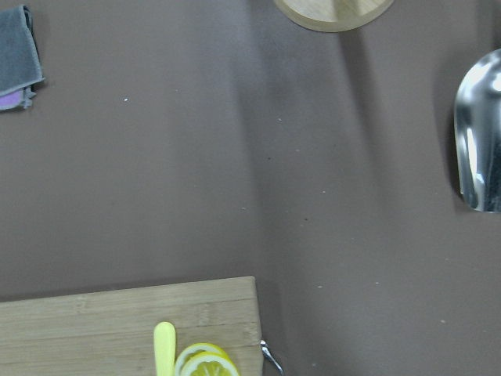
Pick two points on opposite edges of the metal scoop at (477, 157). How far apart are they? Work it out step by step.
Actual size ≈ 13.6 cm
Opposite edges: (477, 62), (477, 210)
Size in the image = 210 - 62 = 148 px
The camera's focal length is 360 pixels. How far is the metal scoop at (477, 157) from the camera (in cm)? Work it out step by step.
Distance = focal length * actual size / size in the image = 360 * 13.6 / 148 = 33.1 cm
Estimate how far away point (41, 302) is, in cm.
39.2
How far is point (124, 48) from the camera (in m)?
0.433
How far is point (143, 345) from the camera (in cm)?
36.8
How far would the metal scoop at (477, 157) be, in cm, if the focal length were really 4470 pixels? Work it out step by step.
Distance = focal length * actual size / size in the image = 4470 * 13.6 / 148 = 410.8 cm
